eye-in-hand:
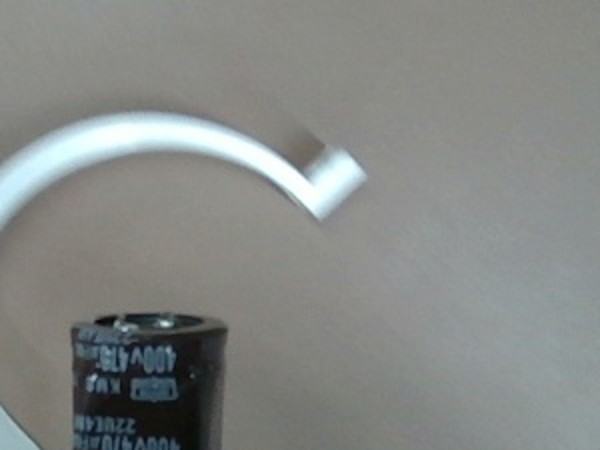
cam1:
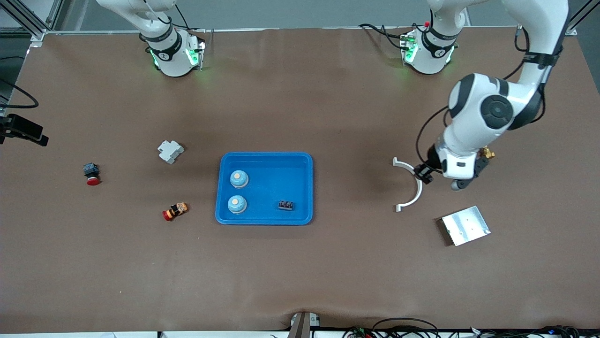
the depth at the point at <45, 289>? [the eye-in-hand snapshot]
about 11.9 inches
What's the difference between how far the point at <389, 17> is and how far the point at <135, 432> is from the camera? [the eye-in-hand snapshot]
about 7.0 inches
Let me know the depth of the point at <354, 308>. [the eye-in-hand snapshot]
about 12.9 inches
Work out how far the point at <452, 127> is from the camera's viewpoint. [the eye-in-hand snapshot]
about 12.7 inches
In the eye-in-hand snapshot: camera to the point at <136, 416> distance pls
about 5.2 inches
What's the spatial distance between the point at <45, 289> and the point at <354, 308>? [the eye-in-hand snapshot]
about 5.0 inches
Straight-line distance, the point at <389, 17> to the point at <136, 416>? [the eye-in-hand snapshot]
about 8.7 inches
